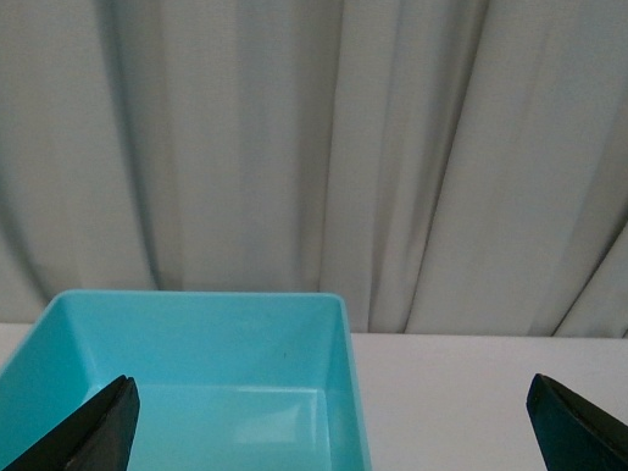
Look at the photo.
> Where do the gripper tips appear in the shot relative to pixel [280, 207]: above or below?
below
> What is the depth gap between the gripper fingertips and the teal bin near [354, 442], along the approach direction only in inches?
4.9 inches
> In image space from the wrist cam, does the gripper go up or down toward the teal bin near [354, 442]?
down
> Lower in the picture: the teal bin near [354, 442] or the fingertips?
the teal bin near [354, 442]
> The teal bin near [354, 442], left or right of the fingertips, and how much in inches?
right: 1.4 inches
